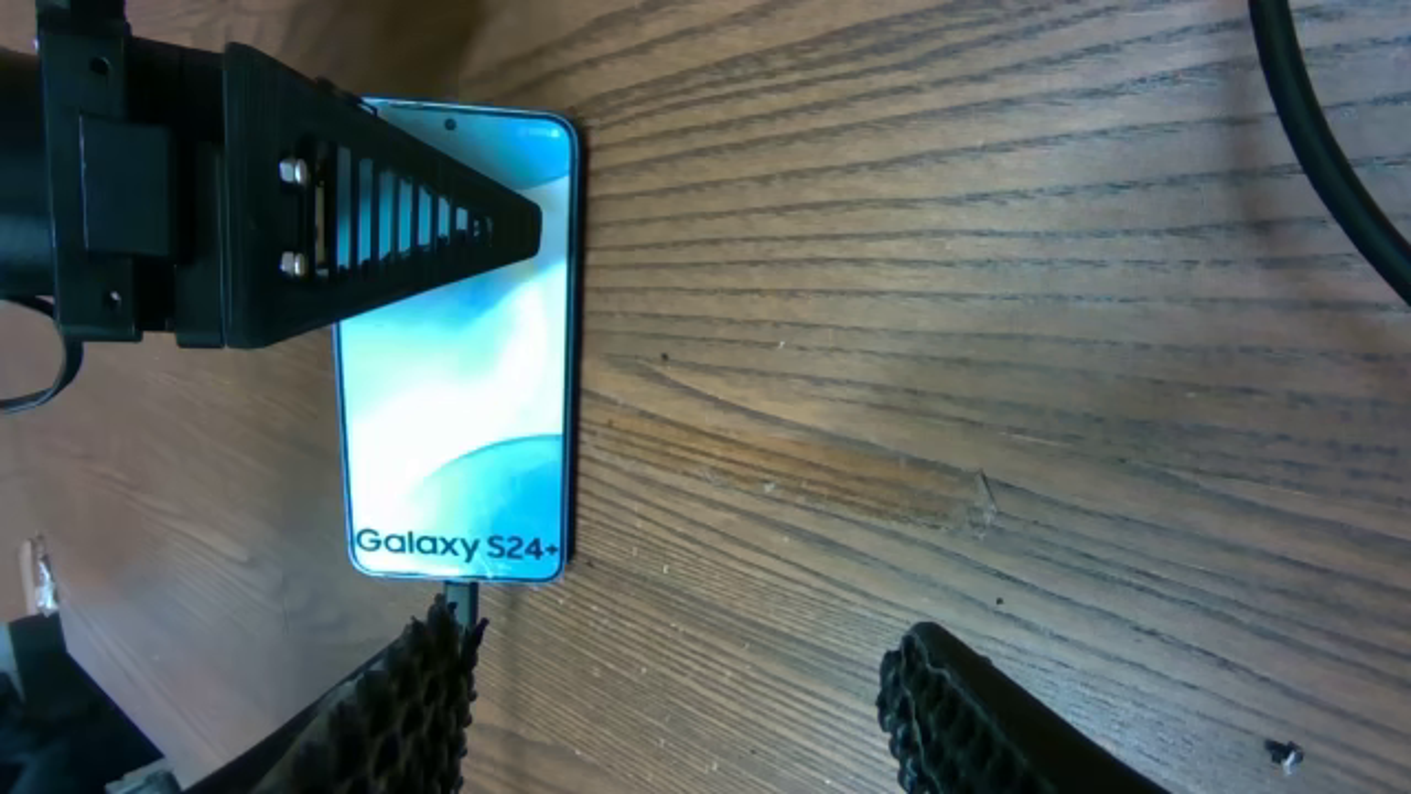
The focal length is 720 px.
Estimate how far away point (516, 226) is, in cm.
19.7
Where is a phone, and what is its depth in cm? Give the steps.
Pixel: (457, 360)
Opposite edges: (336, 338), (576, 343)
Span in the image = sqrt((576 - 336)^2 + (343 - 338)^2) = 240 px
Real span: about 7.9 cm
Depth = focal length * real span / span in the image = 720 * 7.9 / 240 = 23.7 cm
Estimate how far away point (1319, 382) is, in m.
0.134
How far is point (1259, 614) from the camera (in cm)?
14.6
